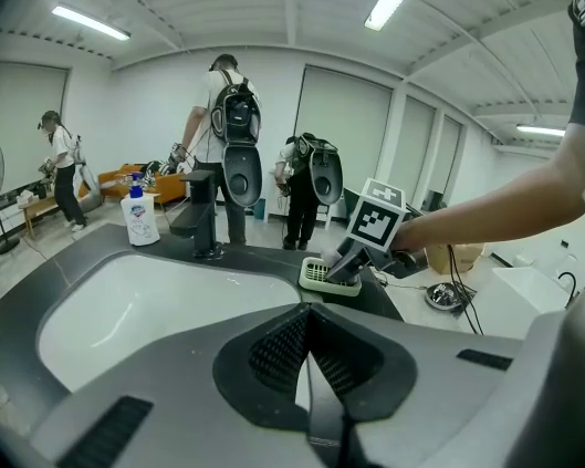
does the spot at pixel (183, 125) sit closer to the lens than the spot at pixel (279, 268) does
(Y/N) N
does the spot at pixel (420, 293) sit closer to the lens than the spot at pixel (323, 90) does
(Y/N) Y
Range to the spot at pixel (373, 130), in metres? Digits only. 2.35
Along the viewing direction, how far away is the spot at pixel (175, 204), in metres? Digits only. 2.57
What's the depth to the spot at pixel (249, 211), in metres? Digits only. 2.63
Can you measure the spot at pixel (373, 130) to the spot at pixel (183, 125), in metres? Digits only. 3.32
I'd like to know the distance between the spot at pixel (175, 204) and the spot at pixel (323, 90). Measure in metres. Digits only. 3.13
